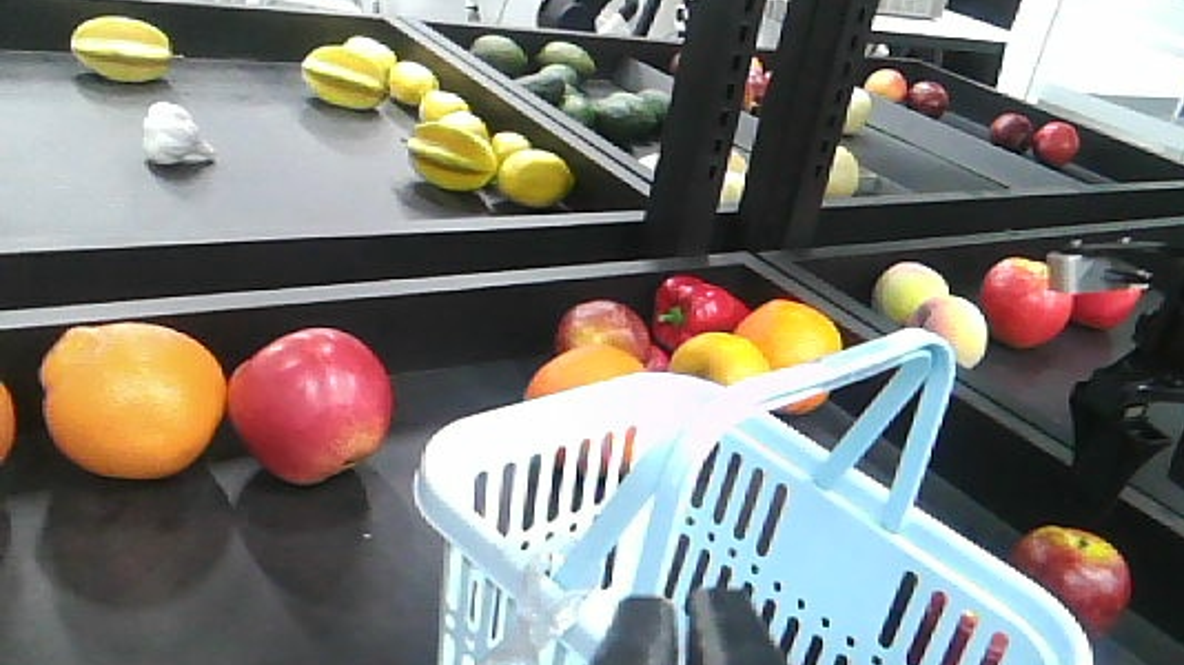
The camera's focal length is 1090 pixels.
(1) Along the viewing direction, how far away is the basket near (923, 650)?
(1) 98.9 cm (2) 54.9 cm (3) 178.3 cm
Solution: 2
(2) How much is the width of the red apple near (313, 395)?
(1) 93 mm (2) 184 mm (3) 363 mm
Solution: 1
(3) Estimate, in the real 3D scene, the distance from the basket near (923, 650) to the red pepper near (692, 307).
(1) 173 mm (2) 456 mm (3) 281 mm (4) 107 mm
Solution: 2
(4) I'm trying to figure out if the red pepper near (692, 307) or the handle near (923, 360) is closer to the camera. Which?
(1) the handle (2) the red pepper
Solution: 1
